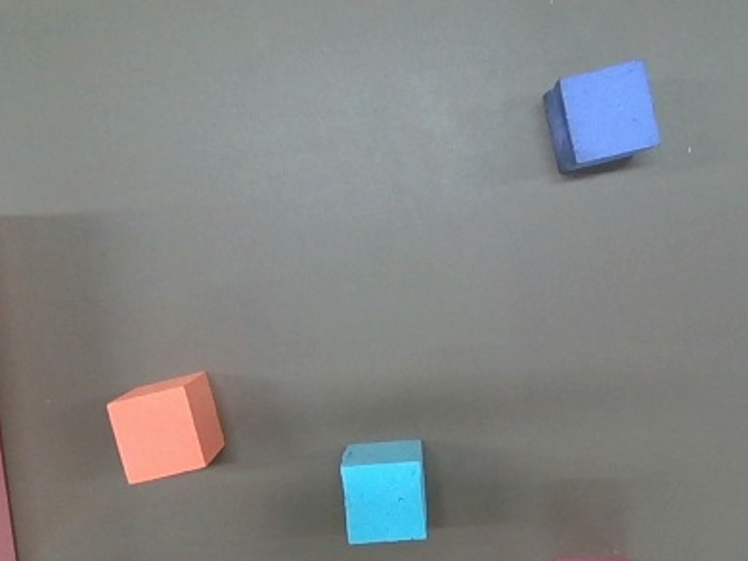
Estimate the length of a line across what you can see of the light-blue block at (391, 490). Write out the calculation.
True span ≈ 5.6 cm
Edge pixels: (344, 494), (422, 489)
Apparent span = √((422 − 344)² + (494 − 489)²) = 78 px
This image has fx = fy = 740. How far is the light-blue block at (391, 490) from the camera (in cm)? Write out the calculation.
Depth = focal length × true span / apparent span = 740 × 5.6 / 78 = 53.1 cm
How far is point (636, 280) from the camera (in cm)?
57.1
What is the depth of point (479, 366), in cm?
58.3
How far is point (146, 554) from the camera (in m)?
0.610
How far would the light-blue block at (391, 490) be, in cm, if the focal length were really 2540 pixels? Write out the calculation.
Depth = focal length × true span / apparent span = 2540 × 5.6 / 78 = 182.4 cm
